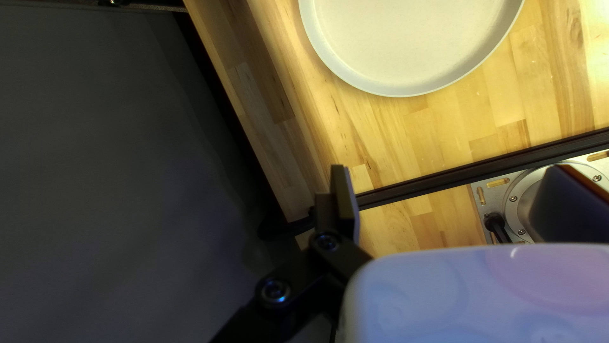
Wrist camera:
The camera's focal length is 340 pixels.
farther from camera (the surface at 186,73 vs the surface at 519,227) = surface at 186,73
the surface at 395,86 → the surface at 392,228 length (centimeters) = 21.7
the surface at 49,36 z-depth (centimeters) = 38.3
